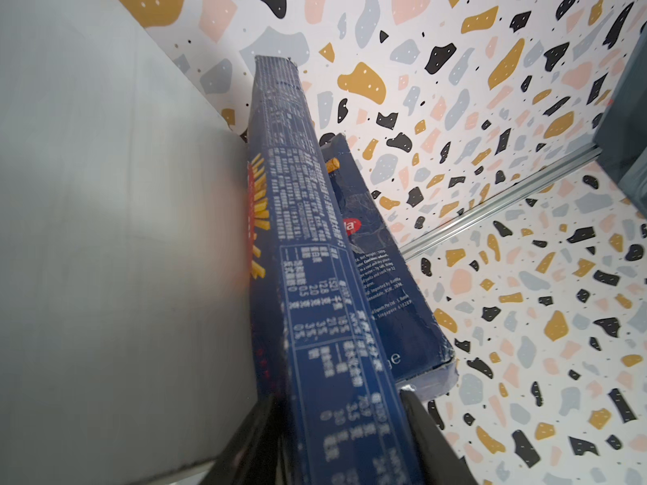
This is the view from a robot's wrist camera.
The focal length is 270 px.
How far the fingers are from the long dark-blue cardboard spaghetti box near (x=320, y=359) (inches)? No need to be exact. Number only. 1
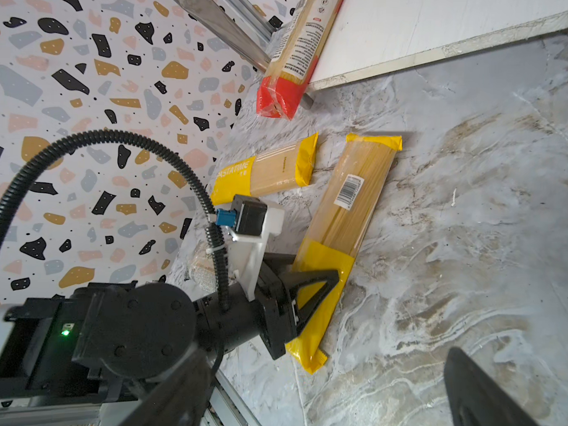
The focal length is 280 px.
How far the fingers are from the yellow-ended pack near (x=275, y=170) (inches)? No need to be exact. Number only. 16
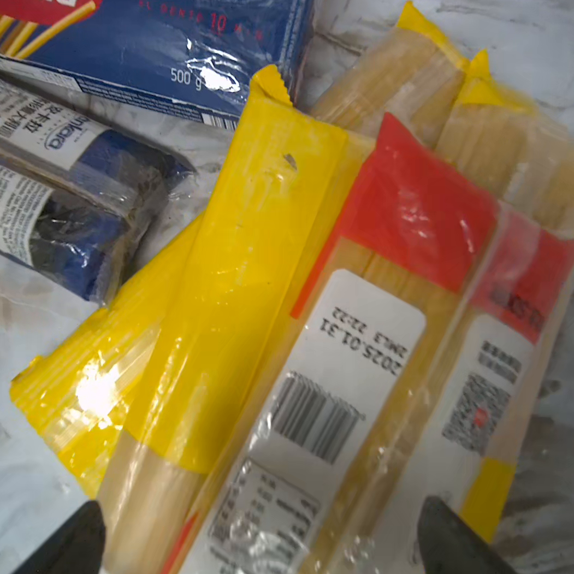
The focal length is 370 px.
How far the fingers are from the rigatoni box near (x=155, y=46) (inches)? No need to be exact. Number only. 7
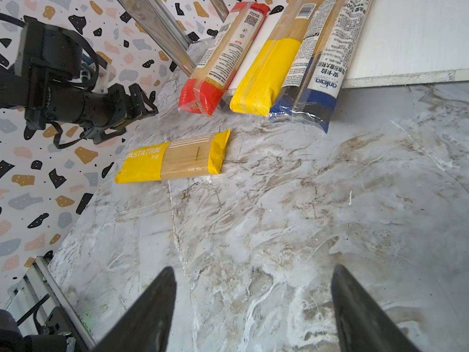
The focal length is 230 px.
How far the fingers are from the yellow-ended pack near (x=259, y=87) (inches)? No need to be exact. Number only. 11
